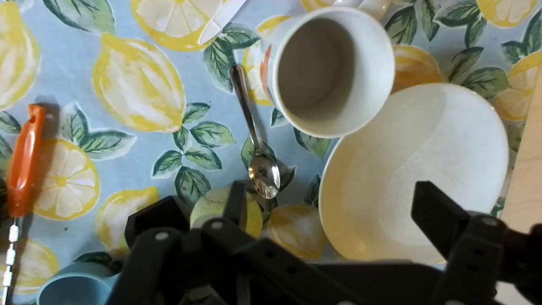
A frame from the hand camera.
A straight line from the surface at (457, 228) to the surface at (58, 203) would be 12.6 inches long.
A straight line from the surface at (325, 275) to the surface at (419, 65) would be 11.2 inches long.
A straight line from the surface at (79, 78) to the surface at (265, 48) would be 6.1 inches long.
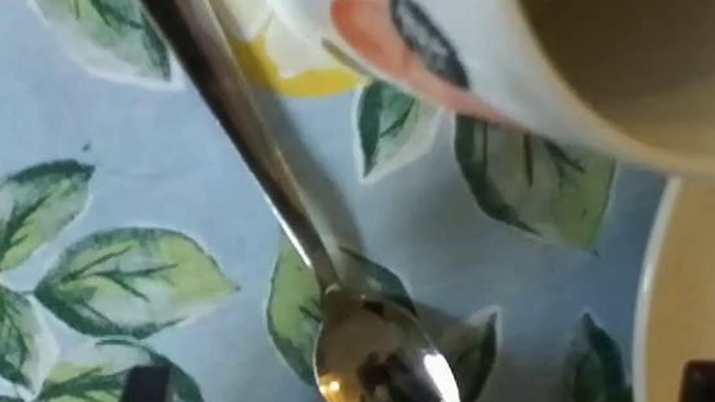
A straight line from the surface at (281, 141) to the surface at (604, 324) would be 4.0 inches long.
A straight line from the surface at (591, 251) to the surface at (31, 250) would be 5.3 inches long.
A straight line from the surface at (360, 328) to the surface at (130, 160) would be 2.5 inches long.
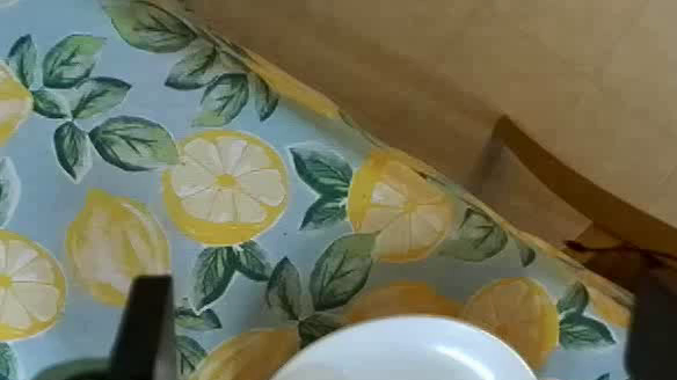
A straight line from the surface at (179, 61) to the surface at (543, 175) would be 30.0 inches long.
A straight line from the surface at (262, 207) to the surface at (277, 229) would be 0.7 inches long.
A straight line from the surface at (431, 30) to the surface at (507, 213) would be 13.0 inches long.
